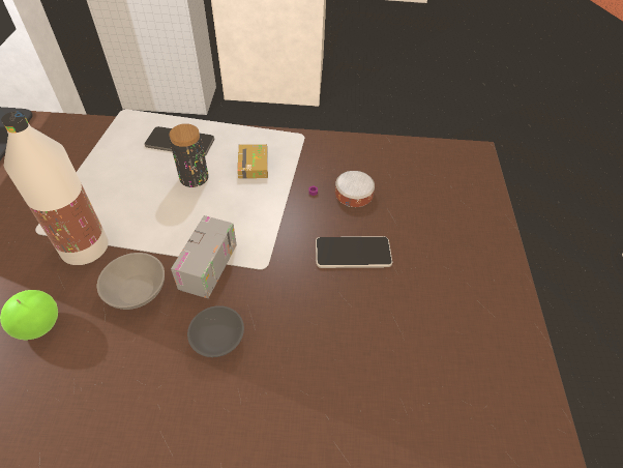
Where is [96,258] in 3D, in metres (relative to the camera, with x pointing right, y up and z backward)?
(-0.408, -0.045, -0.922)

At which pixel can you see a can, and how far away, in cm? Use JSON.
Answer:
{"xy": [354, 188], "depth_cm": 101.1}

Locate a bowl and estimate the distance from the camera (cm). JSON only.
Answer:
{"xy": [130, 281], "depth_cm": 89.3}

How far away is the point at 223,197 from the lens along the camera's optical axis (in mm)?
1031

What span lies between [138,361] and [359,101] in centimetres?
226.4

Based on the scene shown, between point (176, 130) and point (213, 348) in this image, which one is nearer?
point (213, 348)

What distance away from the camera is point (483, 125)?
8.717ft

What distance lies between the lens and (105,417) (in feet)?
2.46

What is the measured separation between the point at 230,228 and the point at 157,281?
6.38 inches

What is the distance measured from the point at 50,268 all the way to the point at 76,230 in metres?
0.12

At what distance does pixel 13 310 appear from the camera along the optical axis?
30.50 inches

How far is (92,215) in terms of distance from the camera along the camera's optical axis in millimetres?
871

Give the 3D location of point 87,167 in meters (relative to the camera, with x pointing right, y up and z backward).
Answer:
(-0.501, 0.151, -1.076)

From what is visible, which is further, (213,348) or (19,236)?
(19,236)

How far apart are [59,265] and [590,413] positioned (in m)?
1.74

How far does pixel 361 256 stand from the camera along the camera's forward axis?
936mm

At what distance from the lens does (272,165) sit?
109.7 centimetres

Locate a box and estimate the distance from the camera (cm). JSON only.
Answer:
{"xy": [253, 162], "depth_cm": 106.3}

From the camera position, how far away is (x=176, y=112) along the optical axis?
2638mm
